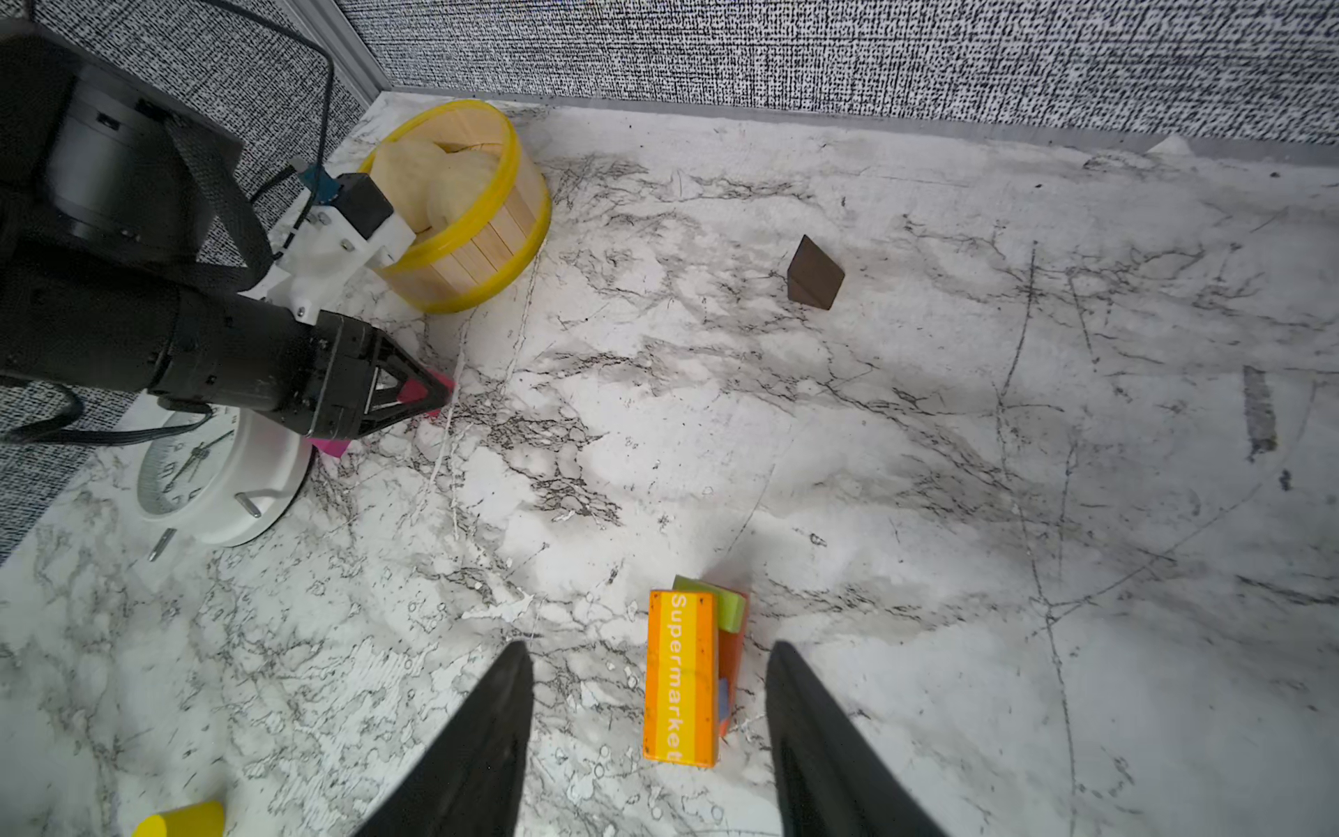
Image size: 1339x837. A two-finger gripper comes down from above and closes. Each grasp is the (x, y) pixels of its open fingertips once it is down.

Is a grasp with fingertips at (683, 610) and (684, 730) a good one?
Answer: No

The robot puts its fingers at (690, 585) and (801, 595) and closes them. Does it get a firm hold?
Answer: No

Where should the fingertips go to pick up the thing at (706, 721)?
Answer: [[642, 666], [751, 675]]

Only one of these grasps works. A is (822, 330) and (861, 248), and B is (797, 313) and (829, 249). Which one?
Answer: B

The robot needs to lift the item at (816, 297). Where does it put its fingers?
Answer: [[787, 325], [828, 236]]

